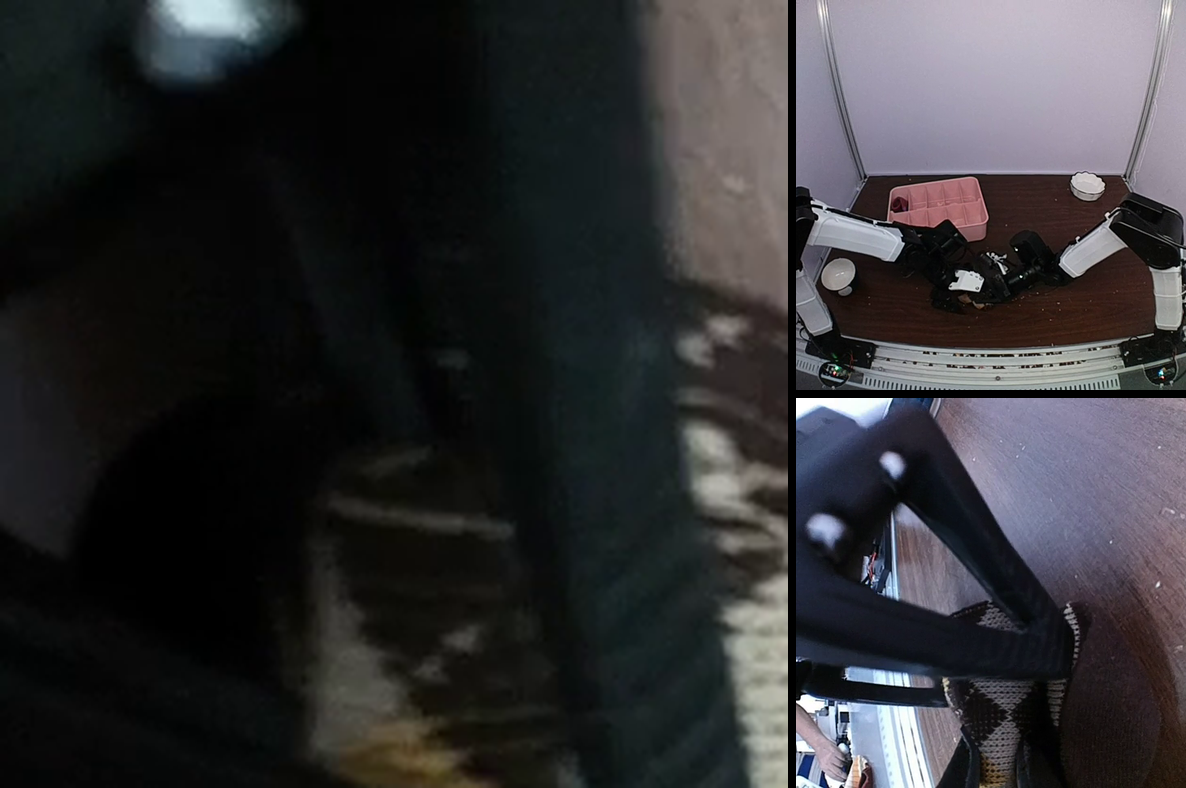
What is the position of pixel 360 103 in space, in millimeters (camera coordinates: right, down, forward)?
(-2, -14, 60)

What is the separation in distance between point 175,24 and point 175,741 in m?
0.033

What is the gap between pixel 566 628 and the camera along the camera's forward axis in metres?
0.067

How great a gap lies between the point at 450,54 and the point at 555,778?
0.133ft

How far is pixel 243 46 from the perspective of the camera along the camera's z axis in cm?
5.3

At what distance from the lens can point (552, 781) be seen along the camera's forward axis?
0.070m

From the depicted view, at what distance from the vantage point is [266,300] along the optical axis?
0.116 meters

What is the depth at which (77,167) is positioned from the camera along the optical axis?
0.169ft

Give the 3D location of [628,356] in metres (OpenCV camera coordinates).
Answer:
(0.012, -0.002, 0.064)

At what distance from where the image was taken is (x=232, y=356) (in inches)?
4.54

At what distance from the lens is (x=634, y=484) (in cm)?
6.6

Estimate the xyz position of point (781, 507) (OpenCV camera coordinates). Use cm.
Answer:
(2.4, 0.7, 7.7)

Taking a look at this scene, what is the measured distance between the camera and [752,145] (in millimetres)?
102

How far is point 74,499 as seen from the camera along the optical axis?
0.119 m

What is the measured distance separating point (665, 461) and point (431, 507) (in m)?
0.017

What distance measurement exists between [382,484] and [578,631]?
0.019m
